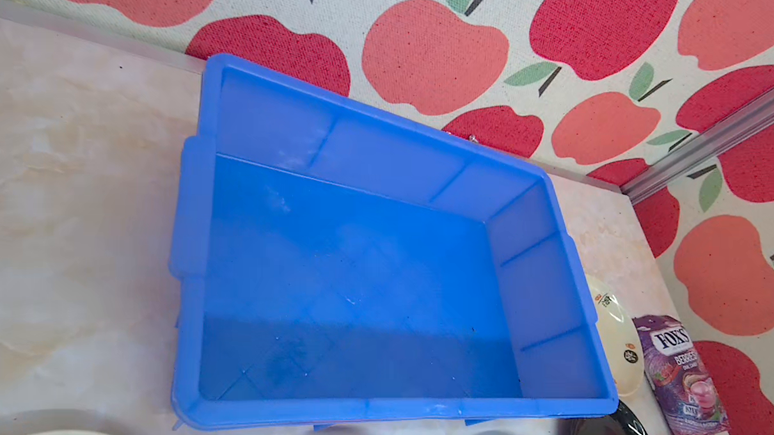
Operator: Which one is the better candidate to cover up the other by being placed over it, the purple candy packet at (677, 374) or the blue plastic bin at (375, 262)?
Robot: the blue plastic bin
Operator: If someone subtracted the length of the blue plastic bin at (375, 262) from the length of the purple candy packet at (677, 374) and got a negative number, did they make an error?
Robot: no
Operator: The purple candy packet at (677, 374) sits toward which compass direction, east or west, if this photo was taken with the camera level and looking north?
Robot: east
